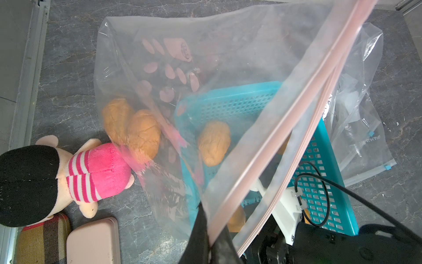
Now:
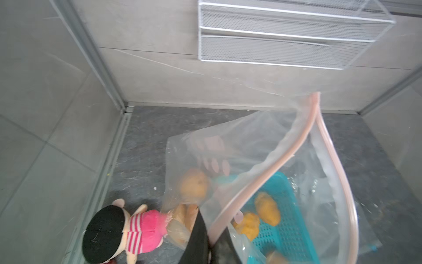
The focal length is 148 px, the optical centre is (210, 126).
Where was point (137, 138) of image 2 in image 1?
[70, 44]
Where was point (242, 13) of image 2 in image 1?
out of view
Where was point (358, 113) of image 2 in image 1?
[397, 10]
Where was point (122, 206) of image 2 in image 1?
[55, 144]
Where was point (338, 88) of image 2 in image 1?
out of view
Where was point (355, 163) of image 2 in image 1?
[383, 75]
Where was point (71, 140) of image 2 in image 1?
out of view
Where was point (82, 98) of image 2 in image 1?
out of view
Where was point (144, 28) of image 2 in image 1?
out of view
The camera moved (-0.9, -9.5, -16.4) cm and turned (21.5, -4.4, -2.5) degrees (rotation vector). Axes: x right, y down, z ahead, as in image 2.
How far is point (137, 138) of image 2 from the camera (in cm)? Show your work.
Same point in image 1: (70, 44)
Lens distortion: small, but non-square pixels can throw off triangulation
Depth by eye ≈ 57.5 cm
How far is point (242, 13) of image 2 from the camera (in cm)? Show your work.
Same point in image 1: out of view, so can't triangulate
Depth by eye ≈ 37.1 cm
